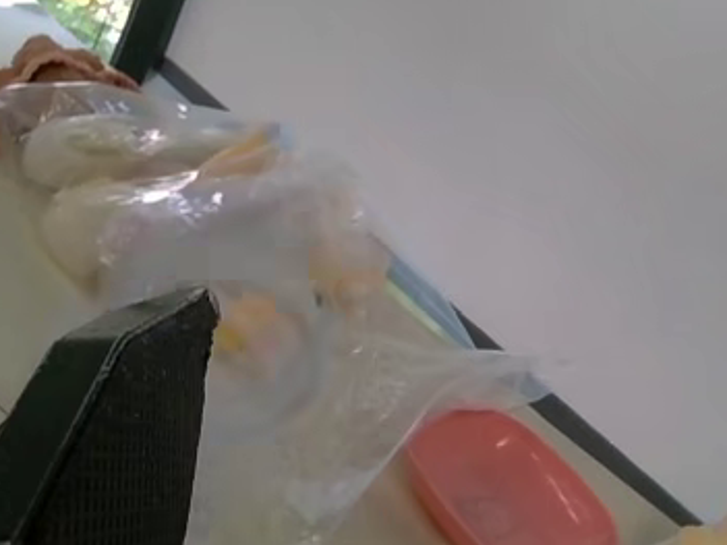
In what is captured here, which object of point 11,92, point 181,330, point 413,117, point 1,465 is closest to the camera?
point 1,465

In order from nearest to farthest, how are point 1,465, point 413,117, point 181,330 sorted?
1. point 1,465
2. point 181,330
3. point 413,117

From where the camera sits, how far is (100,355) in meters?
0.08

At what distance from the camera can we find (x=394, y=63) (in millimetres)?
762

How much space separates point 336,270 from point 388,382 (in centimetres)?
12.9

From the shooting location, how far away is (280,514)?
43.2 centimetres

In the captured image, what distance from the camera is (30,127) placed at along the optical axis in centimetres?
54.2

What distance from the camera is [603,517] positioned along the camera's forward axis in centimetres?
55.9

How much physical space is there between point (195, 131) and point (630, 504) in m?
0.45

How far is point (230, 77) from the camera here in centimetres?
86.0

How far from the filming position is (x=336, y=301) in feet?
1.86

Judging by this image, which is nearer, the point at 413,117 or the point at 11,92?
the point at 11,92

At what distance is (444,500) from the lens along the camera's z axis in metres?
0.46

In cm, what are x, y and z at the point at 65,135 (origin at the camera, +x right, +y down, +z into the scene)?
(-19.5, -9.0, 54.5)

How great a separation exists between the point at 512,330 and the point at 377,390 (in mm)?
259

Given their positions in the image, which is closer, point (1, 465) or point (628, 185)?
point (1, 465)

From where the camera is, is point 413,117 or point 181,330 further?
point 413,117

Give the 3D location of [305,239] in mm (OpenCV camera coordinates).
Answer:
(-42, -24, 603)

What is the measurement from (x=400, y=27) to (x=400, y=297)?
0.815ft

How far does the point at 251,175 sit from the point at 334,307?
12.2 centimetres

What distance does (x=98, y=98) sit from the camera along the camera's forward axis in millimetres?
568

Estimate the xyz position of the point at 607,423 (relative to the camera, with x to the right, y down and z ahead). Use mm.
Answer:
(204, 126, 674)

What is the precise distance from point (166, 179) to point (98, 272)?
3.96 inches
